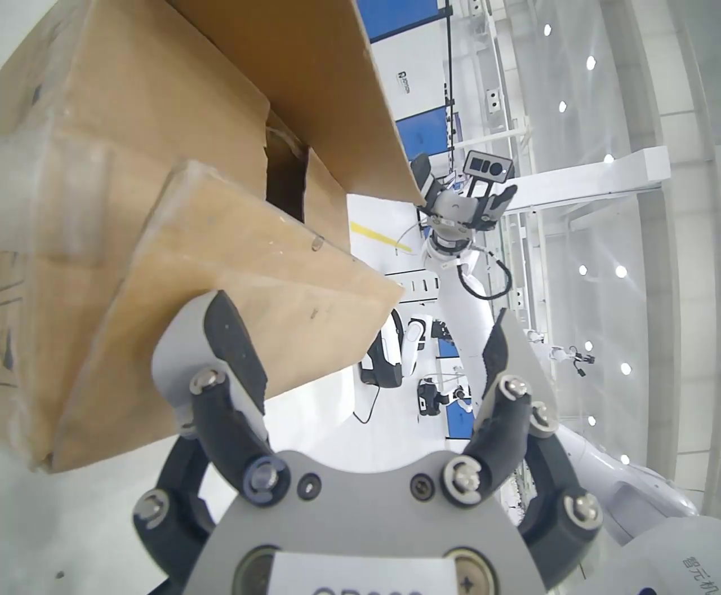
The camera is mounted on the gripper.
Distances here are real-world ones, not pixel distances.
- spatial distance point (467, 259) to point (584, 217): 897 cm
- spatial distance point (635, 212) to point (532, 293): 304 cm
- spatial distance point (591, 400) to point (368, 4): 922 cm
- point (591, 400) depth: 686 cm
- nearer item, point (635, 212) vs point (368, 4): Point (368, 4)
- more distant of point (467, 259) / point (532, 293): Point (532, 293)
